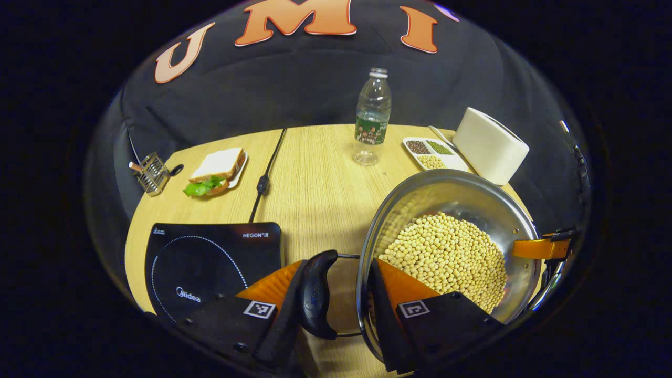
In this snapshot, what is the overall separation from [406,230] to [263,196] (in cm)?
22.4

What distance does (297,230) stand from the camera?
21.6 centimetres

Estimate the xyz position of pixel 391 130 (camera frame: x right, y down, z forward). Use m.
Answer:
(0.170, -0.207, 0.457)

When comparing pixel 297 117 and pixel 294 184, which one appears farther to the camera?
pixel 297 117

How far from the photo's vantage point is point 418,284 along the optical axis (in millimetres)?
88

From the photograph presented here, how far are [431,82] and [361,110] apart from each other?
38.0 cm

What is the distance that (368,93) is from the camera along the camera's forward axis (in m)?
0.223

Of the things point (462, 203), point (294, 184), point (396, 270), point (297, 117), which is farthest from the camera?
point (297, 117)

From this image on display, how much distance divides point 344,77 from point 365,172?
0.318 meters

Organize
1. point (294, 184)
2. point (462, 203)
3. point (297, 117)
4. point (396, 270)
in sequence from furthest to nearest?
point (297, 117) → point (294, 184) → point (462, 203) → point (396, 270)

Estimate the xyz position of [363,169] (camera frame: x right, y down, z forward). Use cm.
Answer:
(5.3, -4.5, 31.4)

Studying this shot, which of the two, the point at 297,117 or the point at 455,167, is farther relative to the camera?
the point at 297,117

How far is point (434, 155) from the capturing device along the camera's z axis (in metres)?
0.327

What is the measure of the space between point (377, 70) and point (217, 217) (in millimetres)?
377

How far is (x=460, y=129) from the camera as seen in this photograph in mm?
345

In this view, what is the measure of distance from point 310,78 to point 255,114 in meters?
0.208

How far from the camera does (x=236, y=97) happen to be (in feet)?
1.175

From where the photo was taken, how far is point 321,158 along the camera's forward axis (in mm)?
337

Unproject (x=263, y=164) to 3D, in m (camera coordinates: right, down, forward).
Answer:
(-0.151, -0.063, 0.322)

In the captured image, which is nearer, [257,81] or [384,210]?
[384,210]

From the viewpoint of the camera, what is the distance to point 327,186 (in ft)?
0.917

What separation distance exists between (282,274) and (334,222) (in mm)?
126

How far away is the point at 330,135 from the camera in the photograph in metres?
0.415
